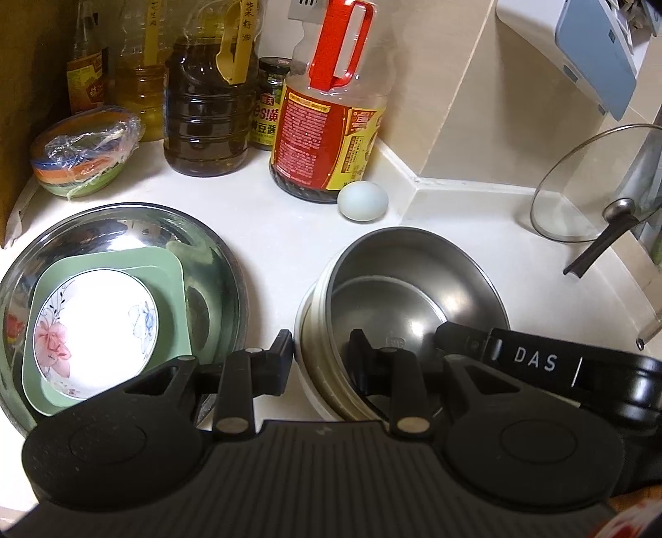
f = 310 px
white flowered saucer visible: Y
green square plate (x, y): (170, 273)
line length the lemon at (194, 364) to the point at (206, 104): not in view
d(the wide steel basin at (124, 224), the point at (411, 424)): 258 mm
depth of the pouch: pouch not found
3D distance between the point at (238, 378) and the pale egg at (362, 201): 265 mm
